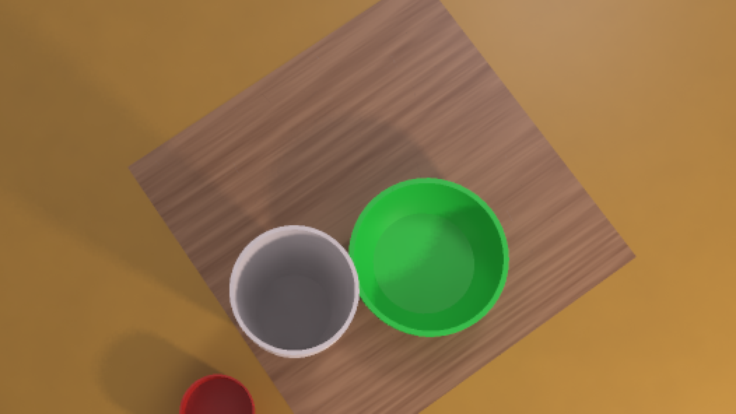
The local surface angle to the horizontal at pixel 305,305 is 0 deg.
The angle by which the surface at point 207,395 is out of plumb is 90 deg.
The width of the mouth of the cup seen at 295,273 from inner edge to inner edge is 0.083 m.
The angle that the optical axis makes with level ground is 78 deg.
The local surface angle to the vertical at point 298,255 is 6 deg.
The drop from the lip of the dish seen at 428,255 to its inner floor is 0.037 m.
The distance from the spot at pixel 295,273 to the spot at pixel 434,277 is 0.111 m.
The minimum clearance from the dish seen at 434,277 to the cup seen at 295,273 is 0.010 m.
